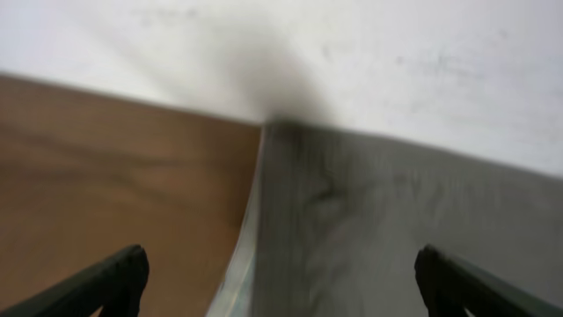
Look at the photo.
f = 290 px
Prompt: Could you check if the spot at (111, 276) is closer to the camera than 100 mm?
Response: Yes.

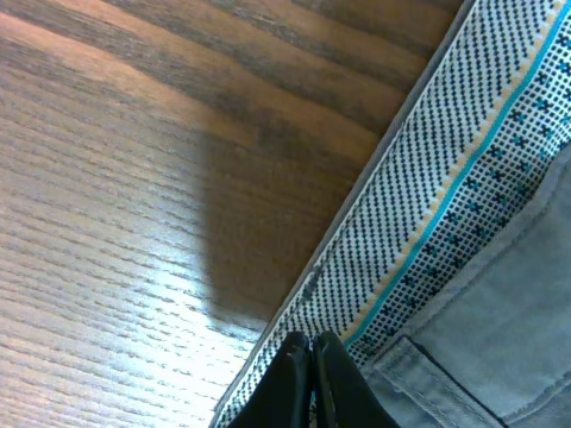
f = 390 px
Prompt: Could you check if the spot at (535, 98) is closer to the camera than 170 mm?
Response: Yes.

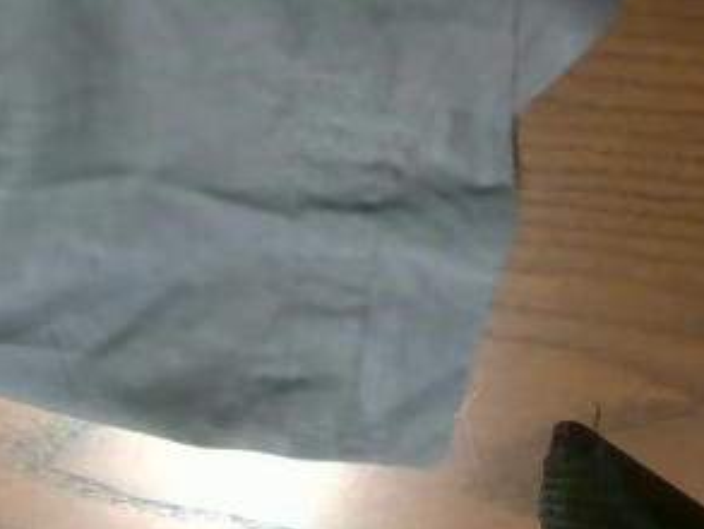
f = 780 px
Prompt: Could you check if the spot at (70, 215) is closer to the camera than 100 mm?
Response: No.

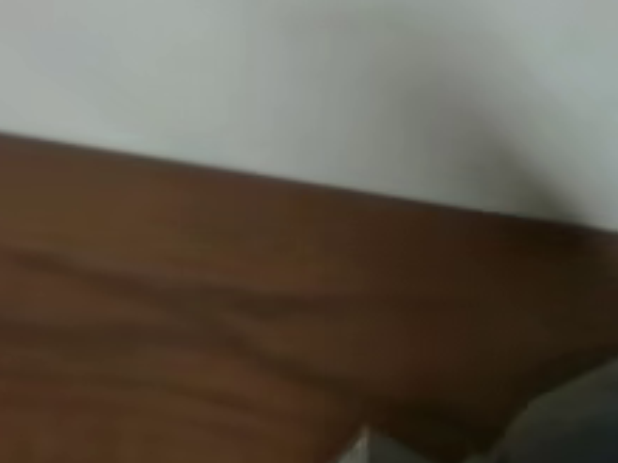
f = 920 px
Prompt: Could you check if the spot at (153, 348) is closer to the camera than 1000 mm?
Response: Yes.

